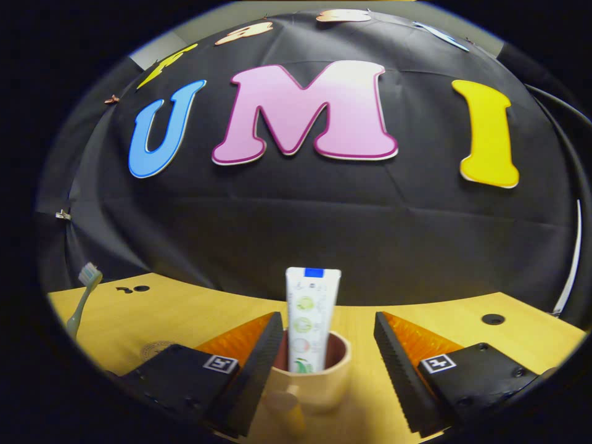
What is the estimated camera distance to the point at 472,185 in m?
0.27

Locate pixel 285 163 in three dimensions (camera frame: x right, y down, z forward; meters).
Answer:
(-0.021, -0.120, 0.348)

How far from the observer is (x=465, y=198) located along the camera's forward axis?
280mm

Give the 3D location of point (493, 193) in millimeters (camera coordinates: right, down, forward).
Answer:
(406, -75, 253)

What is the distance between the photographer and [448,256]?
309 mm

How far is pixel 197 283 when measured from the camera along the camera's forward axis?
1.679ft

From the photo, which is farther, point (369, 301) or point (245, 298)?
point (245, 298)

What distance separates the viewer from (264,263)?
1.366ft

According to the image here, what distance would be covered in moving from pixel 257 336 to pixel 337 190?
294 millimetres

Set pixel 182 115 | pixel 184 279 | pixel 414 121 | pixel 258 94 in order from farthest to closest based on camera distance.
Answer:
pixel 184 279, pixel 182 115, pixel 258 94, pixel 414 121

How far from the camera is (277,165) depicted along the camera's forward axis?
35.2cm

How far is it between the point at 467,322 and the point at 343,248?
1.017ft

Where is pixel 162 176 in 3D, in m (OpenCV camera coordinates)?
(-0.359, -0.135, 0.424)

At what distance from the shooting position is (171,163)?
408 millimetres

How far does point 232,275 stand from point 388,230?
0.38 m

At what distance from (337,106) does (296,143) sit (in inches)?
4.47

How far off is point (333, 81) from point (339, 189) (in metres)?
0.26

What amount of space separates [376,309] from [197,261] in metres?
0.47

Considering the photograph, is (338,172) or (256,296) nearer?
(338,172)

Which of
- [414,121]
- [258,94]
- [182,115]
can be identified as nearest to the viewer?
[414,121]

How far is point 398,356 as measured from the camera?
0.07 metres

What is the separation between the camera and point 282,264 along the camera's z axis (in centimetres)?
40.5

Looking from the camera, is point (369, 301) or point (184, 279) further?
point (184, 279)
